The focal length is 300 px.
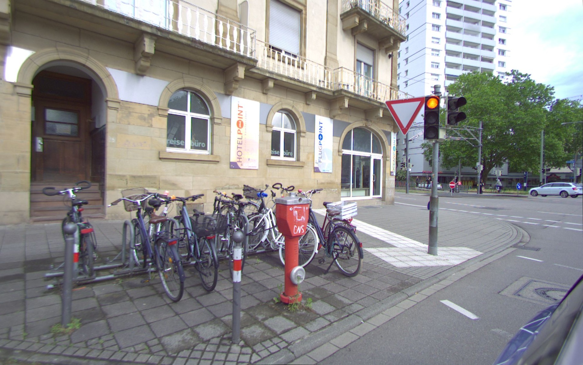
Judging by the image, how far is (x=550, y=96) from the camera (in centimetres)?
5202

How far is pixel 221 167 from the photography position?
9367mm

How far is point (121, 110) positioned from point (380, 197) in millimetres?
12397

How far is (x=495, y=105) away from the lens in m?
47.9

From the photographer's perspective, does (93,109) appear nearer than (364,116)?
Yes

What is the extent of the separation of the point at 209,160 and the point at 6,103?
4.54 metres

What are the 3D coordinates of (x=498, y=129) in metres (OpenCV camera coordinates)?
(33.48, -7.61, 47.87)

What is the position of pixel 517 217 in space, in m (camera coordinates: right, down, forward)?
(9.31, 1.51, 12.22)

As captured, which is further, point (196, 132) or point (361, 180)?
point (361, 180)

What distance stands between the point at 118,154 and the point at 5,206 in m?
2.34

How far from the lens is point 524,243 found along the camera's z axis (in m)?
7.67

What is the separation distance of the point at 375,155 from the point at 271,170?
695 centimetres

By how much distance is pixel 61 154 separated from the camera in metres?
8.97

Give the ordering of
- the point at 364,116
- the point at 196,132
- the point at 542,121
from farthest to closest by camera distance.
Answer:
the point at 542,121
the point at 364,116
the point at 196,132

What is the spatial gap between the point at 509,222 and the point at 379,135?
675cm

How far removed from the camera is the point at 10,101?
20.2 ft

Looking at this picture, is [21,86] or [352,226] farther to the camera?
[352,226]

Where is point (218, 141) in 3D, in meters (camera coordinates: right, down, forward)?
(-2.13, -1.10, 9.26)

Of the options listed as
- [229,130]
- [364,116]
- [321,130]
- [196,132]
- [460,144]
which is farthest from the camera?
[460,144]

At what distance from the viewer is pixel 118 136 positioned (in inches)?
294

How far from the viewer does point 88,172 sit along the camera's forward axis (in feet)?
30.8

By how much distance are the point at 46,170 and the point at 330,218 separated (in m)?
8.45

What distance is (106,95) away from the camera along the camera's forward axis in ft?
24.1
